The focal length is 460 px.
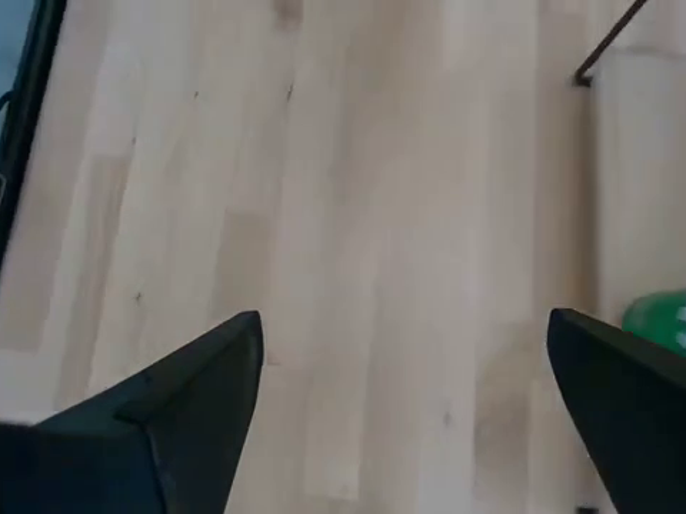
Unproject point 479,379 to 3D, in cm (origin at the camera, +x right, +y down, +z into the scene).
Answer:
(11.8, 10.6, 39.7)

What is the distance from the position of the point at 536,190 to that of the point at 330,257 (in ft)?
0.66

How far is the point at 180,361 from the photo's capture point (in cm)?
8.0

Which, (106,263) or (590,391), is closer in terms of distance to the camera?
(590,391)

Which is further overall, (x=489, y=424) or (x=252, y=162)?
(x=252, y=162)

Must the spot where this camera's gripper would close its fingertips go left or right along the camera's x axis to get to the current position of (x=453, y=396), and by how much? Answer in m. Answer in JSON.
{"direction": "right", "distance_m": 0.081}

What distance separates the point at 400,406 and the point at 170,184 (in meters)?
0.29

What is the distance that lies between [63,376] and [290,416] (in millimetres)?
197

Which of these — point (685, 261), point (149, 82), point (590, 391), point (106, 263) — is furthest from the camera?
point (149, 82)

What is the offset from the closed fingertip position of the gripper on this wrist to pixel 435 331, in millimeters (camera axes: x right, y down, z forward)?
(67, 47, 296)

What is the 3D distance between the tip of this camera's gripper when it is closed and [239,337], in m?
0.04

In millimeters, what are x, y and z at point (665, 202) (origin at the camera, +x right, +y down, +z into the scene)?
(271, -46, 378)

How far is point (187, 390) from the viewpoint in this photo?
0.234 ft

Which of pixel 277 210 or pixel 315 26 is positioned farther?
pixel 315 26

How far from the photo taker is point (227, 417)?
3.39 inches

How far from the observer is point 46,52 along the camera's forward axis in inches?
17.94

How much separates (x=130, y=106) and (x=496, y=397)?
0.43 meters

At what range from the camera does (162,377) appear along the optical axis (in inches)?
2.90

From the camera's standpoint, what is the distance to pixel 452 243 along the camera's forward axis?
0.42 m

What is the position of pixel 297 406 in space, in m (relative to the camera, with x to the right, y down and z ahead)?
(-0.038, 0.126, 0.394)

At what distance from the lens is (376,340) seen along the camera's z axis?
0.40 m

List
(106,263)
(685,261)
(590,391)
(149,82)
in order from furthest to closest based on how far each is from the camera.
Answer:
(149,82) → (106,263) → (685,261) → (590,391)

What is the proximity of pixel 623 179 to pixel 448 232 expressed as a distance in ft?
0.50

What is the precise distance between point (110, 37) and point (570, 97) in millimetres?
456

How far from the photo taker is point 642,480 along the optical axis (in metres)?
0.07

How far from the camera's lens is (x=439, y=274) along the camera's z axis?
41.4cm

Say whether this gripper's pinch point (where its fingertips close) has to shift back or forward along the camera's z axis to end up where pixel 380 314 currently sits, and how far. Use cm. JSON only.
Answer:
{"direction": "forward", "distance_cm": 29.9}
